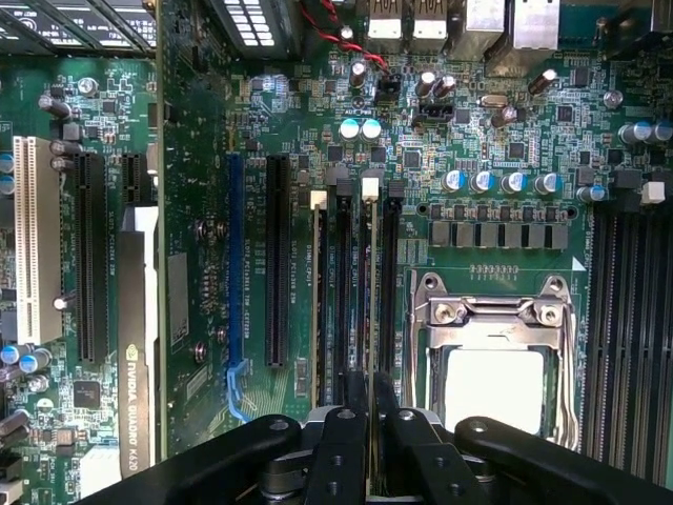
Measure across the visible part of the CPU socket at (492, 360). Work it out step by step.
Real span ≈ 7.5 cm
Opposite edges: (406, 358), (575, 363)
Apparent span = √((575 − 406)² + (363 − 358)²) = 169 px
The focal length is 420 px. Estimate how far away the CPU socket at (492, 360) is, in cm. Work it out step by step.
Distance from the camera = focal length × real span / apparent span = 420 × 7.5 / 169 = 18.6 cm
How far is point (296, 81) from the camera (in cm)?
17.9
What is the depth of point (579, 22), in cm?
16.9
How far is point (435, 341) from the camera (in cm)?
18.0
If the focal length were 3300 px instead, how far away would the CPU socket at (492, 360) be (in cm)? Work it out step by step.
Distance from the camera = focal length × real span / apparent span = 3300 × 7.5 / 169 = 146.4 cm
